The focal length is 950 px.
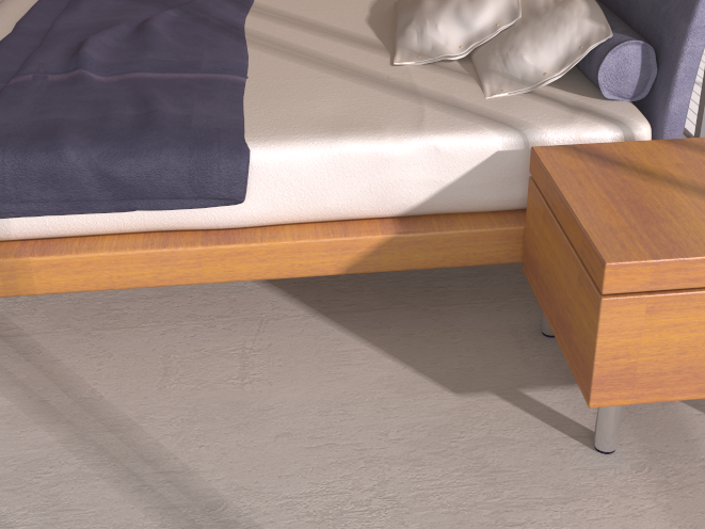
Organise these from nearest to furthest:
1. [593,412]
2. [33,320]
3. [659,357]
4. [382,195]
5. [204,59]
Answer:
[659,357], [593,412], [382,195], [33,320], [204,59]

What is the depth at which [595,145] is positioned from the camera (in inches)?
98.8

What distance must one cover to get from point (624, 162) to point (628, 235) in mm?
395

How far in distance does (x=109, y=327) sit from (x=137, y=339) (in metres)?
0.11

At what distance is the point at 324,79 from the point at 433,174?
59 cm

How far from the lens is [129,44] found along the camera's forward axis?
3242 mm

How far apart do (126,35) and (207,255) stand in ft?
3.65

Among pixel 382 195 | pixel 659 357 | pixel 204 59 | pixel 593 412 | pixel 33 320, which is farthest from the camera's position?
pixel 204 59

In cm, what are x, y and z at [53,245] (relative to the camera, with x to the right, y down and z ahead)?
(-82, -5, 264)

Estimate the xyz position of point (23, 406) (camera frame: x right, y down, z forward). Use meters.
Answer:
(-0.86, 0.37, 2.53)

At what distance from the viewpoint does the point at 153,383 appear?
260cm

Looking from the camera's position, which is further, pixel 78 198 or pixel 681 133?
pixel 681 133

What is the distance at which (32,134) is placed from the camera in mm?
2571

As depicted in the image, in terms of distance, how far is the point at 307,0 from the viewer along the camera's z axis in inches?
151

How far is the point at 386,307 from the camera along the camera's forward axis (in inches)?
114

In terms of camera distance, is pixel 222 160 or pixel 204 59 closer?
pixel 222 160

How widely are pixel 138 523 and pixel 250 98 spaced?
130 cm

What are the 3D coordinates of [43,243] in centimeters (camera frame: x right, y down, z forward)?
(-85, -6, 265)

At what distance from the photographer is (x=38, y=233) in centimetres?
263

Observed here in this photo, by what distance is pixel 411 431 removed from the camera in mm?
2397

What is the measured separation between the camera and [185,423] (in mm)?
2449

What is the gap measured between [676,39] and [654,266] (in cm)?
96

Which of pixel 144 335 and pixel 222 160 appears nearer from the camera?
pixel 222 160
